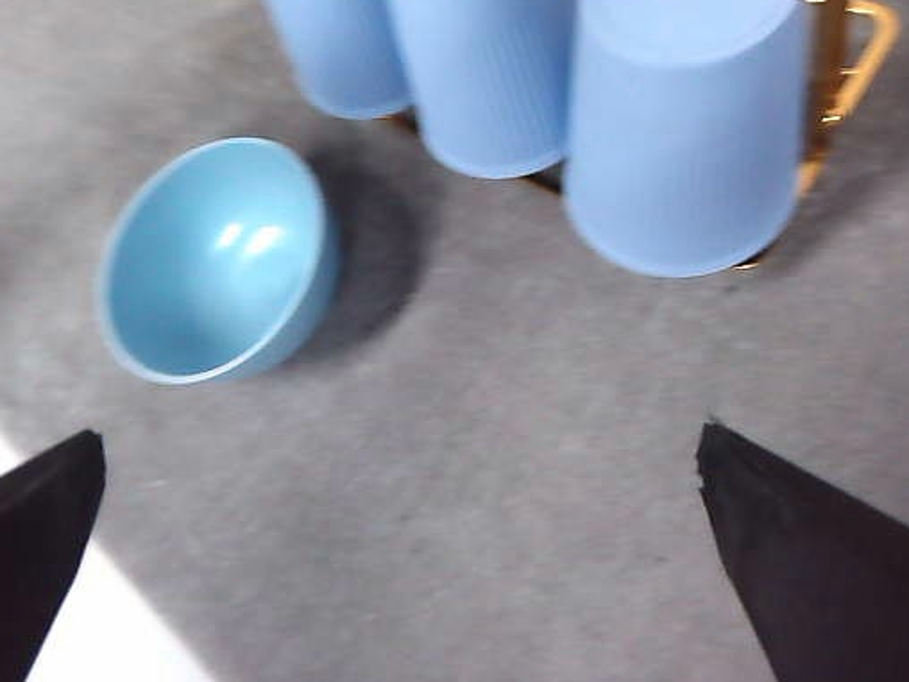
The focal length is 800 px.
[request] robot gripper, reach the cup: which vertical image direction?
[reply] up
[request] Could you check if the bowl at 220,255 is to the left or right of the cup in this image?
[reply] left
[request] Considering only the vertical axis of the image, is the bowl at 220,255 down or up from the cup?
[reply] down
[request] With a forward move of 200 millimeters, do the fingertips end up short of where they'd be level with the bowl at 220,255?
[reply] yes
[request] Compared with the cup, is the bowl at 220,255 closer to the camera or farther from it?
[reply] farther
